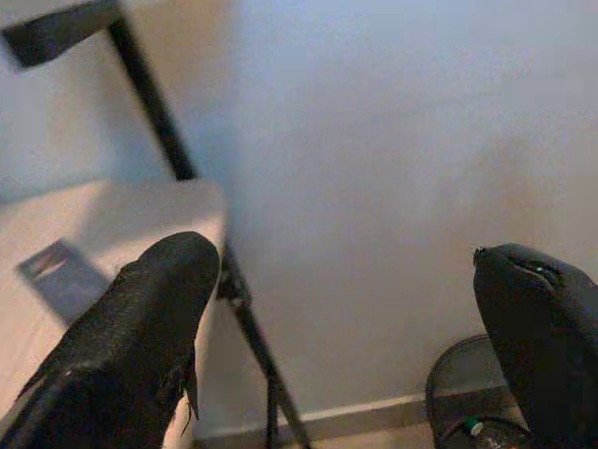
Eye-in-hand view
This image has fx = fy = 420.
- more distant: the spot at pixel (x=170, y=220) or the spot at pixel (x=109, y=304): the spot at pixel (x=170, y=220)
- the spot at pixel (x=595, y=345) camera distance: 6 cm
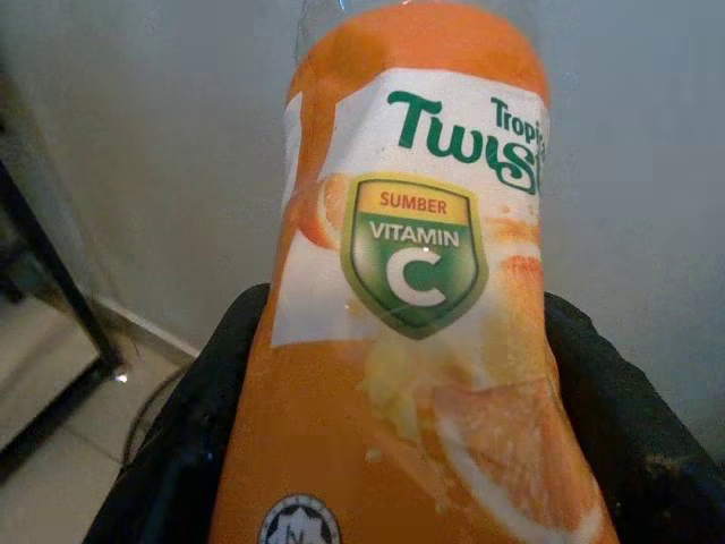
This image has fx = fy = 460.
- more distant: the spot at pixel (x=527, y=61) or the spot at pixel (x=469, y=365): the spot at pixel (x=527, y=61)
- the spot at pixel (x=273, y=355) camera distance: 6 cm
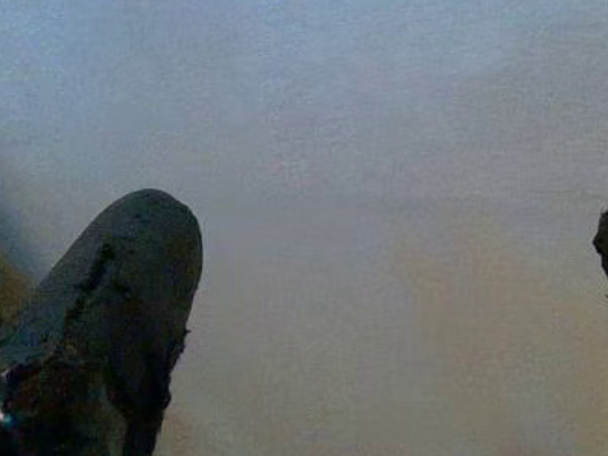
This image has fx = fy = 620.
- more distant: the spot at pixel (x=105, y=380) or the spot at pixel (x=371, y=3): the spot at pixel (x=371, y=3)
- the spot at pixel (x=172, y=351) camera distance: 9 cm
